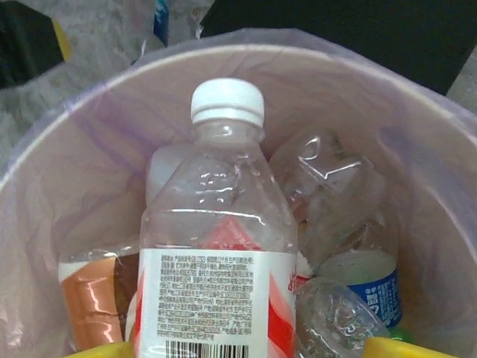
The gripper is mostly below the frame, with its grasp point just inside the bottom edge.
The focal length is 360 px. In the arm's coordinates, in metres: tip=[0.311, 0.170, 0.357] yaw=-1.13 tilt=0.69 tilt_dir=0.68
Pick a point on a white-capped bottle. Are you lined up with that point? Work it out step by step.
White-capped bottle: pixel (217, 256)
Going straight down, the gripper lands at: (264, 345)
Gap right in the image: about -0.015 m
Gap up in the image: about 0.029 m
Image right, in the arm's axes = (cos(yaw), sin(yaw)) = (cos(-1.13), sin(-1.13)) = (0.427, -0.904)
Image up, in the arm's axes = (-sin(yaw), cos(yaw)) = (0.904, 0.427)
Move = gap right * image right + gap up * image up = -0.015 * (0.427, -0.904) + 0.029 * (0.904, 0.427) = (0.020, 0.026) m
Goal = tip + move = (0.311, 0.170) + (0.020, 0.026) = (0.331, 0.196) m
Length of the move = sqrt(0.020^2 + 0.026^2) = 0.033 m
Lined up (within 0.02 m)? 0.033 >= 0.02, so no
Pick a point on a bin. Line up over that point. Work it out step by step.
Bin: pixel (466, 183)
Going straight down, the gripper lands at: (264, 345)
Gap right in the image: about 0.082 m
Gap up in the image: about 0.061 m
Image right, in the arm's axes = (cos(yaw), sin(yaw)) = (cos(-1.13), sin(-1.13)) = (0.427, -0.904)
Image up, in the arm's axes = (-sin(yaw), cos(yaw)) = (0.904, 0.427)
Move = gap right * image right + gap up * image up = 0.082 * (0.427, -0.904) + 0.061 * (0.904, 0.427) = (0.090, -0.048) m
Goal = tip + move = (0.311, 0.170) + (0.090, -0.048) = (0.401, 0.122) m
Length of the move = sqrt(0.090^2 + (-0.048)^2) = 0.102 m
Lined up before moving (within 0.02 m)? 0.102 >= 0.02, so no
